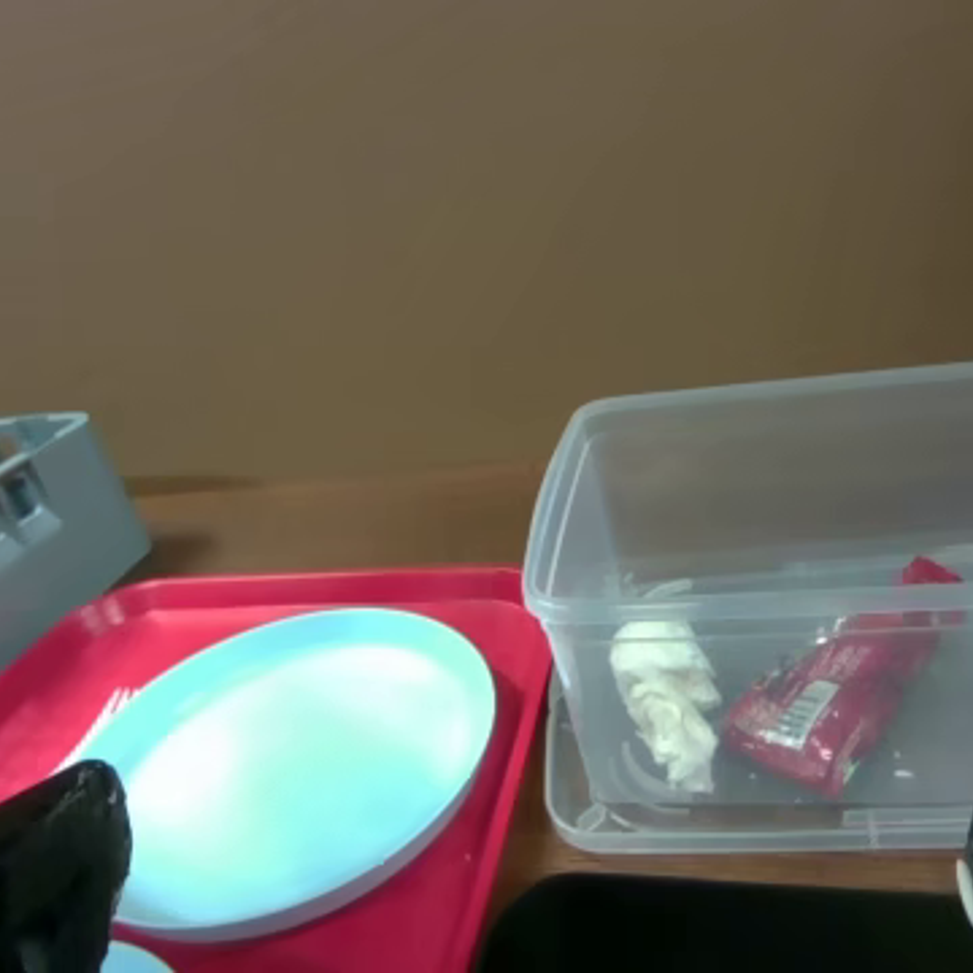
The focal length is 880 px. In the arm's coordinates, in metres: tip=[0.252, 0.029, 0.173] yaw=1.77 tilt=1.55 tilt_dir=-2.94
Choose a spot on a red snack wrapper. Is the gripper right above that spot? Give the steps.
Red snack wrapper: at (806, 725)
Where the gripper would land: below the picture
Gap right in the picture ~ 0.063 m
Gap up in the picture ~ 0.156 m
Picture right, in the arm's axes = (cos(yaw), sin(yaw)) = (cos(1.77), sin(1.77)) = (-0.198, 0.980)
Picture up, in the arm's axes = (-sin(yaw), cos(yaw)) = (-0.980, -0.198)
Move = gap right * picture right + gap up * picture up = 0.063 * (-0.198, 0.980) + 0.156 * (-0.980, -0.198) = (-0.165, 0.031) m
Goal = tip + move = (0.252, 0.029) + (-0.165, 0.031) = (0.087, 0.060) m
Length of the move = sqrt((-0.165)**2 + 0.031**2) = 0.168 m
Lined up (within 0.02 m)? 0.168 >= 0.02, so no
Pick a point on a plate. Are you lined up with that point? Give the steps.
Plate: at (295, 752)
Where the gripper would land: below the picture
Gap right in the picture ~ -0.143 m
Gap up in the picture ~ 0.224 m
Picture right, in the arm's axes = (cos(yaw), sin(yaw)) = (cos(1.77), sin(1.77)) = (-0.198, 0.980)
Picture up, in the arm's axes = (-sin(yaw), cos(yaw)) = (-0.980, -0.198)
Move = gap right * picture right + gap up * picture up = -0.143 * (-0.198, 0.980) + 0.224 * (-0.980, -0.198) = (-0.191, -0.184) m
Goal = tip + move = (0.252, 0.029) + (-0.191, -0.184) = (0.061, -0.155) m
Length of the move = sqrt((-0.191)**2 + (-0.184)**2) = 0.265 m
Lined up (within 0.02 m)? 0.265 >= 0.02, so no
